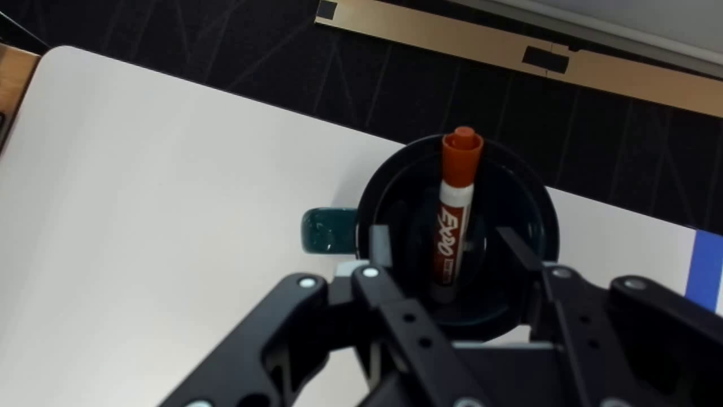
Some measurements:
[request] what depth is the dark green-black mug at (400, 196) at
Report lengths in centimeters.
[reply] about 22.7 cm
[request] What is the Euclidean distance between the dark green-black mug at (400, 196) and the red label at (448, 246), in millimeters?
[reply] about 39 mm
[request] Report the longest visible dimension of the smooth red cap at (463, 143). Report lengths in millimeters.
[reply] about 30 mm
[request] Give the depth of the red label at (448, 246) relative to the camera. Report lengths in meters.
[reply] about 0.232 m
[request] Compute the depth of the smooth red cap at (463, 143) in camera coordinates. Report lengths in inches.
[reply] about 7.7 in
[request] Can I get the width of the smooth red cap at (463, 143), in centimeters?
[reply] about 1.7 cm
